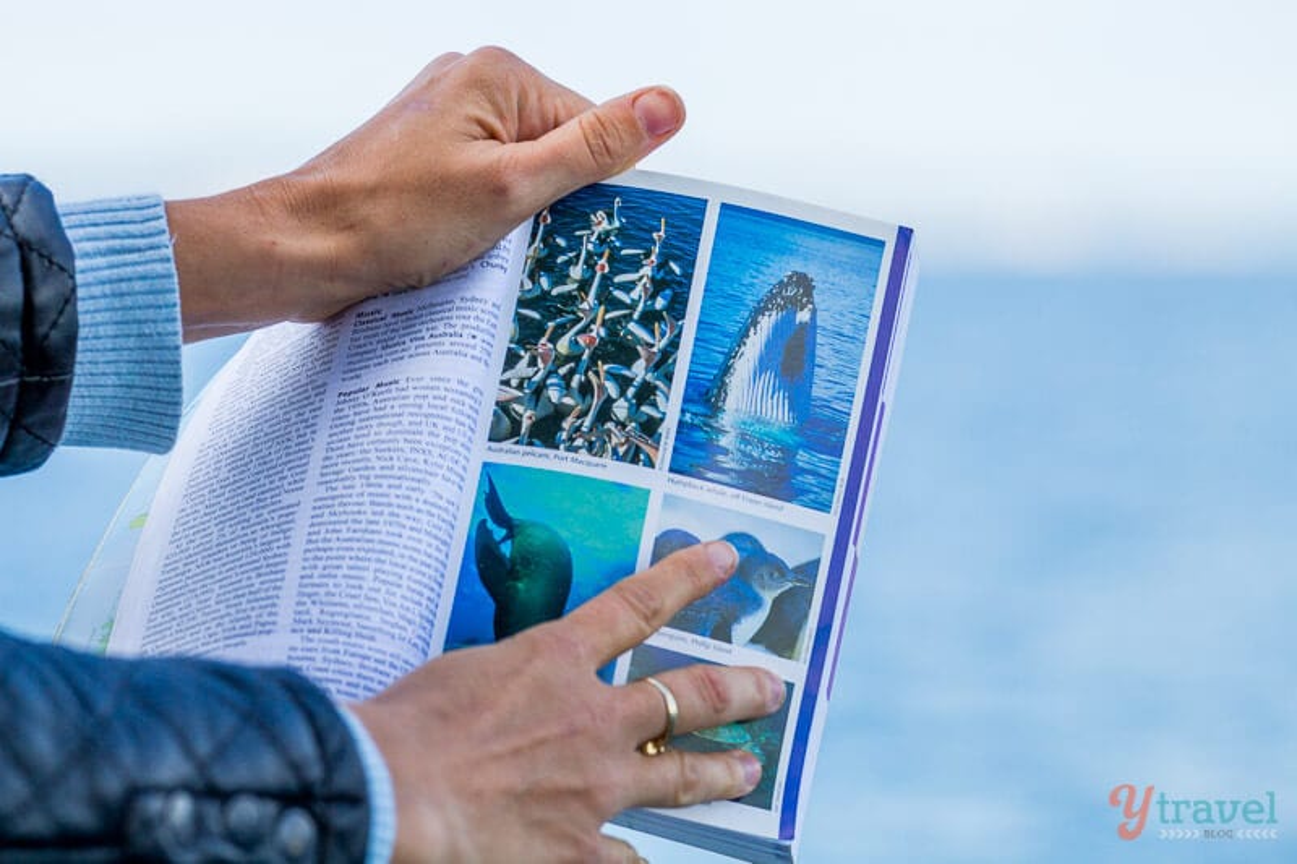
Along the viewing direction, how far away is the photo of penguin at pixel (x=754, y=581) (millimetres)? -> 668 millimetres
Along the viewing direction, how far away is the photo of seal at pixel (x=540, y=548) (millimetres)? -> 673 millimetres
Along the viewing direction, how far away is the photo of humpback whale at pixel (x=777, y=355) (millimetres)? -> 687 millimetres
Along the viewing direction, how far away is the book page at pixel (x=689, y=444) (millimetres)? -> 682 millimetres
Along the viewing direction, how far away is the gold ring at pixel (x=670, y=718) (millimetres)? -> 622 millimetres
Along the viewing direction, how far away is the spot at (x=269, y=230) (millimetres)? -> 732 millimetres
